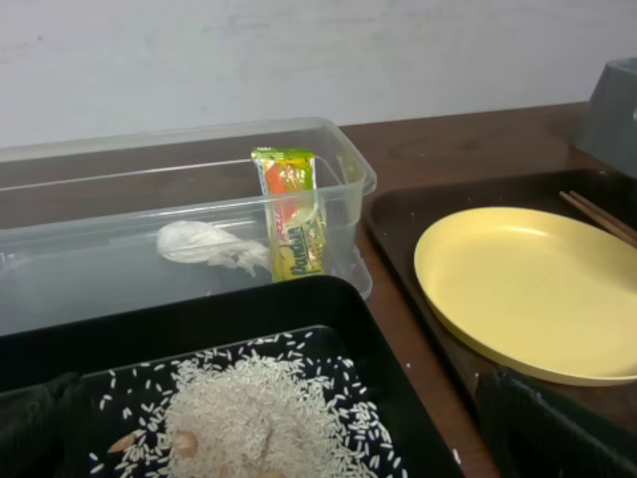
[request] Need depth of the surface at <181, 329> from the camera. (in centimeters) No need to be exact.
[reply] 28 cm
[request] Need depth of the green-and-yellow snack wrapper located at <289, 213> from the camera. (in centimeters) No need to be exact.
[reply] 27 cm
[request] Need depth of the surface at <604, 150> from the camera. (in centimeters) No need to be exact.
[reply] 53 cm
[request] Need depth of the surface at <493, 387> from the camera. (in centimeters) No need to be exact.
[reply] 9 cm
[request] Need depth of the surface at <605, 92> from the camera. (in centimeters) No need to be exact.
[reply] 52 cm
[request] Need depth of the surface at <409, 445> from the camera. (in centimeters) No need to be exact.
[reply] 23 cm
